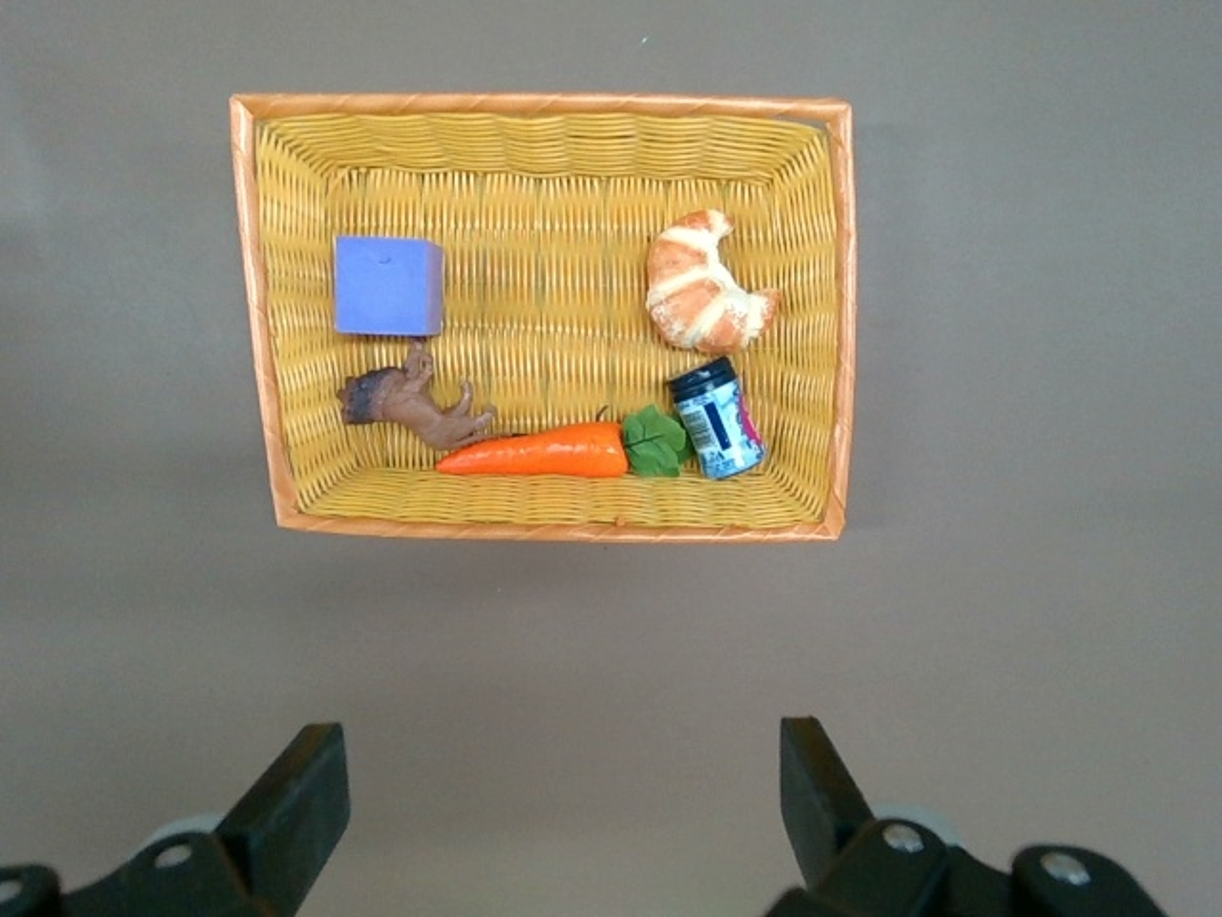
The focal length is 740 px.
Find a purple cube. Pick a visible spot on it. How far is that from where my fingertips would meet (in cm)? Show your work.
Where the fingertips would meet: pixel (567, 730), depth ≈ 16.4 cm
Purple cube: pixel (388, 277), depth ≈ 47.9 cm
Forward = object depth - fingertip depth = 47.9 - 16.4 = 31.5 cm
Right of the fingertips ≈ -13.7 cm
Down from the fingertips ≈ -17.9 cm
Distance = √(forward² + right² + down²) = √(31.5² + (-13.7)² + (-17.9)²) = 38.7 cm
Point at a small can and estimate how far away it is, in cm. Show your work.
Location: (707, 392)
Edges: (696, 366), (739, 473)
Size in pixels = √((739 - 696)² + (473 - 366)²) = 115 px
Actual size ≈ 7.9 cm
Distance from the camera = focal length · actual size / size in pixels = 740 · 7.9 / 115 = 50.8 cm
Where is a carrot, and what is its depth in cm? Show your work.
Location: (587, 449)
Edges: (464, 448), (623, 448)
Size in pixels = 623 - 464 = 159 px
Actual size ≈ 11.7 cm
Distance from the camera = focal length · actual size / size in pixels = 740 · 11.7 / 159 = 54.5 cm
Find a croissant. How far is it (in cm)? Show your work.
Location: (701, 310)
Edges: (664, 230), (743, 347)
Size in pixels = √((743 - 664)² + (347 - 230)²) = 141 px
Actual size ≈ 9.7 cm
Distance from the camera = focal length · actual size / size in pixels = 740 · 9.7 / 141 = 50.9 cm
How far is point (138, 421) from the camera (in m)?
0.56
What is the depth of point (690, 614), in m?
0.58
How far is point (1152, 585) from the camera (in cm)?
57.1
